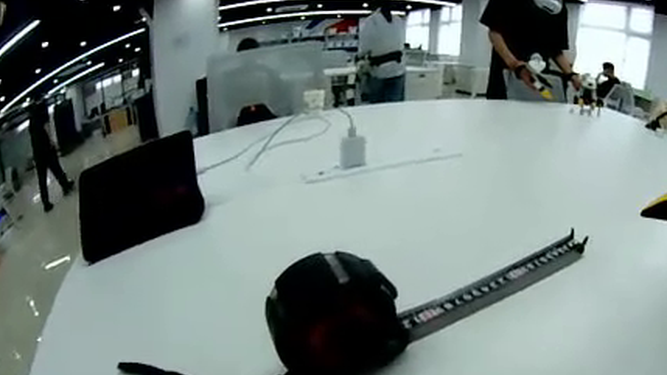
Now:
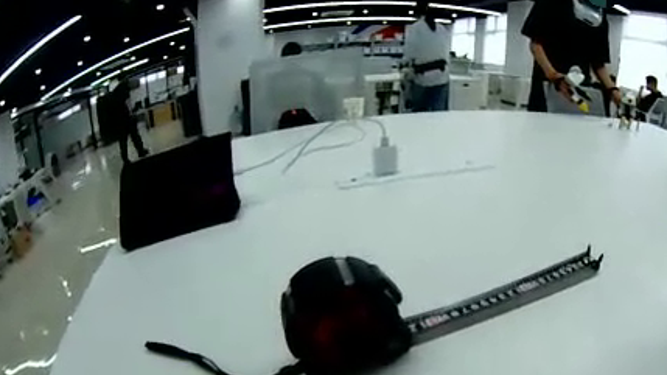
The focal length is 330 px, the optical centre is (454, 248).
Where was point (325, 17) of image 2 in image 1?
[279, 13]
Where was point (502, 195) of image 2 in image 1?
[475, 182]
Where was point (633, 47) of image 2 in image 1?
[591, 35]
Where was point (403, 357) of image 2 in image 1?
[401, 355]
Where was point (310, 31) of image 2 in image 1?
[264, 28]
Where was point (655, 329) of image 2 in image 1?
[644, 307]
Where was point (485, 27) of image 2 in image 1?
[440, 18]
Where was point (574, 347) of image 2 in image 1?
[570, 330]
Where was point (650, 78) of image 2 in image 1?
[607, 65]
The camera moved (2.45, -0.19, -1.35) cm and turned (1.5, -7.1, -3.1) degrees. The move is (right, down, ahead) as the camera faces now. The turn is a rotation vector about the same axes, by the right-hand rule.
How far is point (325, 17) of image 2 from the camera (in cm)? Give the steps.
Same point in image 1: (279, 13)
Lens distortion: too large to triangulate
Depth ~ 515.7 cm
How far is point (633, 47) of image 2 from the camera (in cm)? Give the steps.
Same point in image 1: (591, 35)
Lens distortion: too large to triangulate
Depth ~ 475.0 cm
